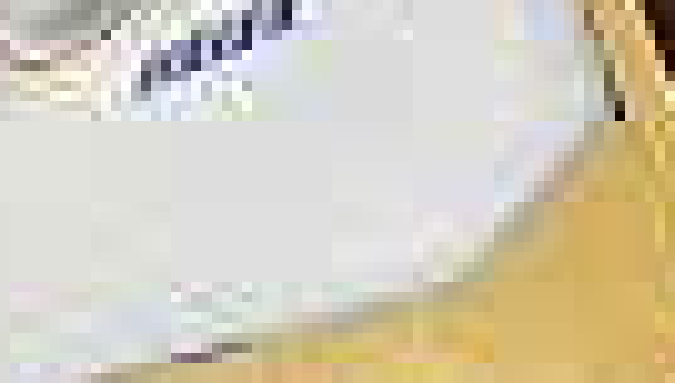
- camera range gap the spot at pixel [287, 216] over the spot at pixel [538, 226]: 1.7 in.
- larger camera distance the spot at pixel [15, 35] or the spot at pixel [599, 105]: The spot at pixel [15, 35].
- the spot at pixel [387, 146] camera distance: 11.9 in.
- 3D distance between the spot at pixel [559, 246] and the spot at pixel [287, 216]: 3.6 in.
